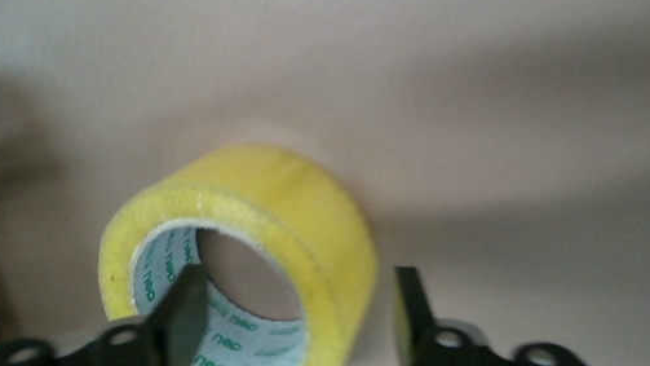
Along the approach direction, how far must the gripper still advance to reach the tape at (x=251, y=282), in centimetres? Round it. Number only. 8
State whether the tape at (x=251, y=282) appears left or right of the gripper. left
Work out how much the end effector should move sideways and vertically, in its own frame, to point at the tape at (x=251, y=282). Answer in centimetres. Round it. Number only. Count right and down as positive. [-3, 3]
